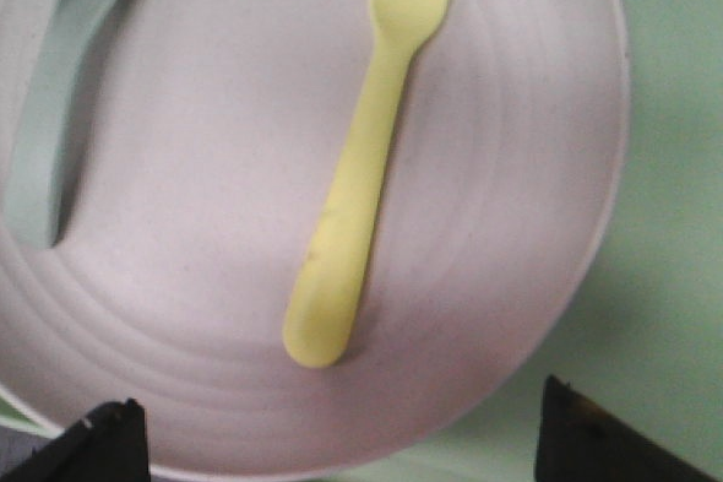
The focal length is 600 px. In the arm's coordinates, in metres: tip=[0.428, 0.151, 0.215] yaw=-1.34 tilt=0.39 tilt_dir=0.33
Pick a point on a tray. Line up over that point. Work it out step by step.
Tray: at (662, 242)
Spot straight below the gripper: (350, 381)
Offset right in the picture ≈ 0.107 m
Offset up in the picture ≈ 0.044 m
Picture right, in the arm's axes = (cos(yaw), sin(yaw)) = (cos(-1.34), sin(-1.34)) = (0.229, -0.973)
Picture up, in the arm's axes = (-sin(yaw), cos(yaw)) = (0.973, 0.229)
Move = offset right · picture right + offset up · picture up = 0.107 · (0.229, -0.973) + 0.044 · (0.973, 0.229) = (0.067, -0.094) m
New position = tip + move = (0.428, 0.151) + (0.067, -0.094) = (0.495, 0.057) m
Distance to move = √(0.067² + (-0.094)²) = 0.115 m
Lined up already (within 0.02 m)? 0.115 ≥ 0.02, so no
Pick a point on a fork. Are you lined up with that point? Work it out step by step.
Fork: at (355, 205)
Spot straight below the gripper: (350, 381)
Offset right in the picture ≈ 0.003 m
Offset up in the picture ≈ 0.058 m
Picture right, in the arm's axes = (cos(yaw), sin(yaw)) = (cos(-1.34), sin(-1.34)) = (0.229, -0.973)
Picture up, in the arm's axes = (-sin(yaw), cos(yaw)) = (0.973, 0.229)
Move = offset right · picture right + offset up · picture up = 0.003 · (0.229, -0.973) + 0.058 · (0.973, 0.229) = (0.057, 0.010) m
New position = tip + move = (0.428, 0.151) + (0.057, 0.010) = (0.485, 0.161) m
Distance to move = √(0.057² + 0.010²) = 0.058 m
Lined up (within 0.02 m)? 0.058 ≥ 0.02, so no
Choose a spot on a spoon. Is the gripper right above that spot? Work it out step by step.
Spoon: at (49, 131)
Spot straight below the gripper: (350, 381)
Offset right in the picture ≈ -0.095 m
Offset up in the picture ≈ 0.083 m
Picture right, in the arm's axes = (cos(yaw), sin(yaw)) = (cos(-1.34), sin(-1.34)) = (0.229, -0.973)
Picture up, in the arm's axes = (-sin(yaw), cos(yaw)) = (0.973, 0.229)
Move = offset right · picture right + offset up · picture up = -0.095 · (0.229, -0.973) + 0.083 · (0.973, 0.229) = (0.059, 0.111) m
New position = tip + move = (0.428, 0.151) + (0.059, 0.111) = (0.487, 0.262) m
Distance to move = √(0.059² + 0.111²) = 0.126 m
Lined up (within 0.02 m)? 0.126 ≥ 0.02, so no
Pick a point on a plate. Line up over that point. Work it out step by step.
Plate: at (184, 242)
Spot straight below the gripper: (350, 381)
Offset right in the picture ≈ -0.056 m
Offset up in the picture ≈ 0.048 m
Picture right, in the arm's axes = (cos(yaw), sin(yaw)) = (cos(-1.34), sin(-1.34)) = (0.229, -0.973)
Picture up, in the arm's axes = (-sin(yaw), cos(yaw)) = (0.973, 0.229)
Move = offset right · picture right + offset up · picture up = -0.056 · (0.229, -0.973) + 0.048 · (0.973, 0.229) = (0.034, 0.065) m
New position = tip + move = (0.428, 0.151) + (0.034, 0.065) = (0.462, 0.216) m
Distance to move = √(0.034² + 0.065²) = 0.073 m
Lined up already (within 0.02 m)? 0.073 ≥ 0.02, so no
